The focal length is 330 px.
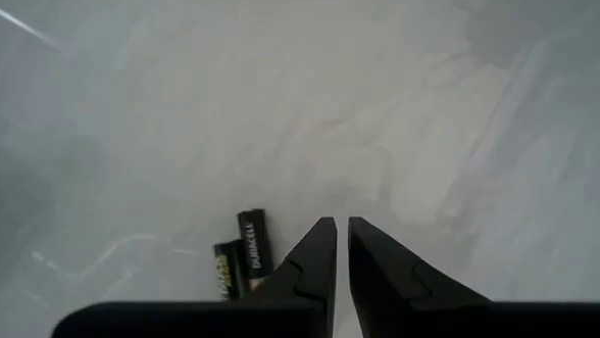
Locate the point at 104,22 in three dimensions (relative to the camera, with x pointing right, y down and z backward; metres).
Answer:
(-0.112, -0.084, -0.192)

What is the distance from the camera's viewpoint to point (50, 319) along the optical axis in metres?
0.171

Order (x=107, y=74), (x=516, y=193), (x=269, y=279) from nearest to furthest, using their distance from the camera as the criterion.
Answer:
(x=269, y=279) → (x=516, y=193) → (x=107, y=74)

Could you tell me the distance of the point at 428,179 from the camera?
0.544ft

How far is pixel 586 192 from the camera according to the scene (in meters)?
0.159

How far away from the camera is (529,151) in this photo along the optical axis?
0.164 m

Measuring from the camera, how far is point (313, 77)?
0.178 meters

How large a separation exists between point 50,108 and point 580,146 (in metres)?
0.283

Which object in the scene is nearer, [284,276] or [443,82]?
[284,276]

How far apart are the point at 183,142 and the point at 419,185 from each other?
0.126m

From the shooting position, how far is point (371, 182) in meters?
0.168

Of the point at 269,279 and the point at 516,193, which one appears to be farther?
the point at 516,193

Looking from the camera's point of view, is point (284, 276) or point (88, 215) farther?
point (88, 215)

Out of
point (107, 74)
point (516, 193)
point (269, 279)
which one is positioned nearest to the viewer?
point (269, 279)

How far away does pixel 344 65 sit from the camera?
0.582ft

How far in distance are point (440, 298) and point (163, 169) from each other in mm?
157

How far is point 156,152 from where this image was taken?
0.588 ft

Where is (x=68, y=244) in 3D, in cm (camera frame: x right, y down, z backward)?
(-12.2, 4.0, -17.6)

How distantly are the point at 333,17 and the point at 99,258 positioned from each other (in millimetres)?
179

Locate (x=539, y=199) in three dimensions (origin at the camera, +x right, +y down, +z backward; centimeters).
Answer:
(11.9, 1.5, -16.0)

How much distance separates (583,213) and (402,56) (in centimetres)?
12.0

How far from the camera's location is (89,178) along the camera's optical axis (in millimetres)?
180

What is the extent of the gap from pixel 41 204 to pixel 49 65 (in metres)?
0.079
